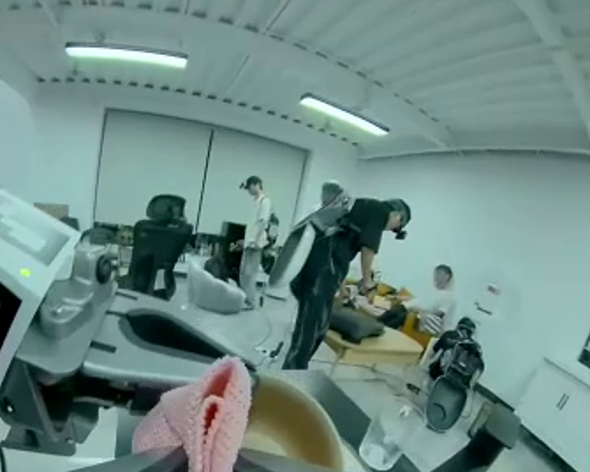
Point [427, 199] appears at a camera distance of 408.5 cm.
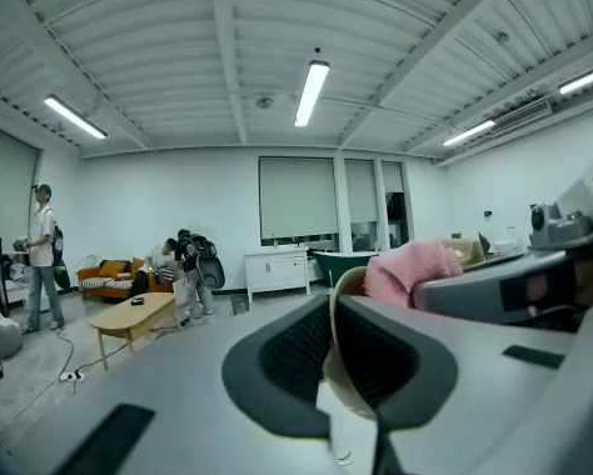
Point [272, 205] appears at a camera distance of 362.9 cm.
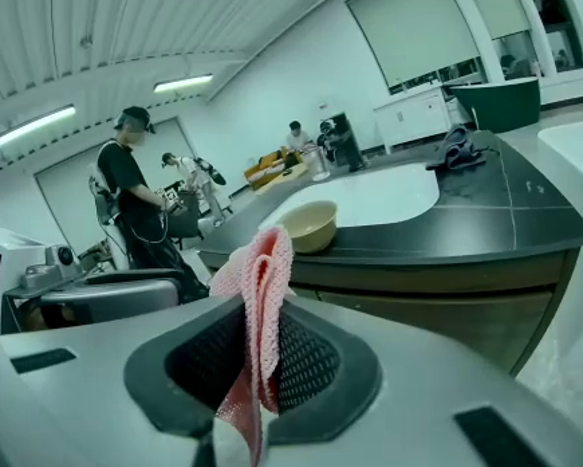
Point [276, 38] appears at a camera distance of 277.0 cm.
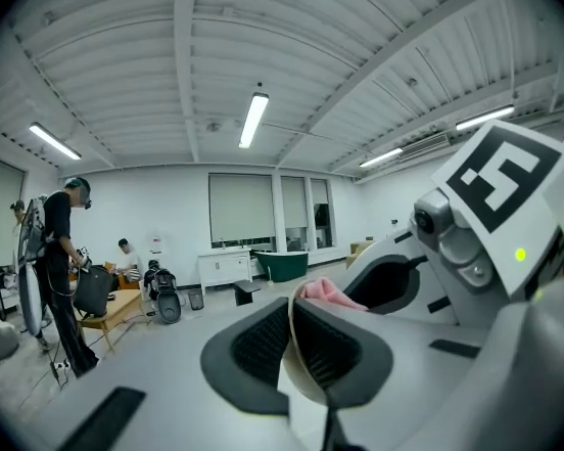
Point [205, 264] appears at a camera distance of 266.8 cm.
